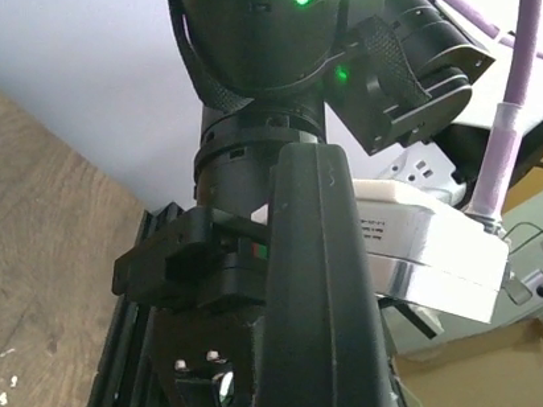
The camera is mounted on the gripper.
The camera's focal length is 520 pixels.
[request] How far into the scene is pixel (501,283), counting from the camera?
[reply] 14.2 cm
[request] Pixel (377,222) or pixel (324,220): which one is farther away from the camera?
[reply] pixel (377,222)
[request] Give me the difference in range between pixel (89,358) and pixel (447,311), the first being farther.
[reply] 32.9 cm
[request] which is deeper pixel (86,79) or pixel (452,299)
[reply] pixel (86,79)
